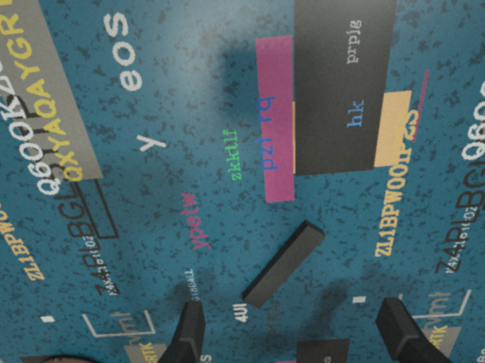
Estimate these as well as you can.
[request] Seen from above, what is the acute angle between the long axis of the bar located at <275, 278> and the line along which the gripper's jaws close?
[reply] 56°.
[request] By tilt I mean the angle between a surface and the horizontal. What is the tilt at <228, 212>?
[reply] 0°.
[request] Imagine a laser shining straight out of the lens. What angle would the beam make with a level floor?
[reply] 68°.
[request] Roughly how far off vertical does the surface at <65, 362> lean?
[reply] 0°.
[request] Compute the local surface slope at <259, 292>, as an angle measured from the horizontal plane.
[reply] 0°.
